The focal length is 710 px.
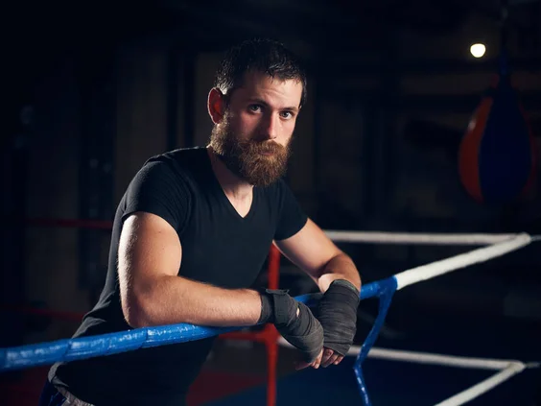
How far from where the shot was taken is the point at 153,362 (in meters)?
1.57

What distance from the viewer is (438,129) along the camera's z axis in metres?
8.61

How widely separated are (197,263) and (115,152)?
4353 mm

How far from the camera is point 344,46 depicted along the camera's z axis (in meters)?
8.18

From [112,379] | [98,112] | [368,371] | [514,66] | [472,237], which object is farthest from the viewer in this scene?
[514,66]

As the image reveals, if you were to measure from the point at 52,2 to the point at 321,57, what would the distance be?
15.4 ft

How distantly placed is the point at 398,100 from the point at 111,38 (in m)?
4.36

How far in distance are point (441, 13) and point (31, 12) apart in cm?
376

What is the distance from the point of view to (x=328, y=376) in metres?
4.14

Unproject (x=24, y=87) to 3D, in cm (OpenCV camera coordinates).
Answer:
(-151, -71, 441)

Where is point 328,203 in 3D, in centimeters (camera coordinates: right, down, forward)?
(67, 1, 824)

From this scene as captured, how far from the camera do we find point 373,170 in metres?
8.80

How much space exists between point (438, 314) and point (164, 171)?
6137 millimetres

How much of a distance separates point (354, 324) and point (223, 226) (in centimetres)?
37

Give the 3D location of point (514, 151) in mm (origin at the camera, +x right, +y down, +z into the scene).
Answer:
(1498, -318, 4375)

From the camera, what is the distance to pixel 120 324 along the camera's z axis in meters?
1.53

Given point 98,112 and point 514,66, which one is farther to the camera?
point 514,66

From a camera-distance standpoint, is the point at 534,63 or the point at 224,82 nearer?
the point at 224,82

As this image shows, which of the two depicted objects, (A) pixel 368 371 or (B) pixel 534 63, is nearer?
(A) pixel 368 371

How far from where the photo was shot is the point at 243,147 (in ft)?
5.20

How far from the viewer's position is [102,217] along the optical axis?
18.3ft

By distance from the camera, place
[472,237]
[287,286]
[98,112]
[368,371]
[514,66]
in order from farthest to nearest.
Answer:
[514,66] → [287,286] → [98,112] → [368,371] → [472,237]

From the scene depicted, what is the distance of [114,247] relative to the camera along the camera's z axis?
1540 millimetres
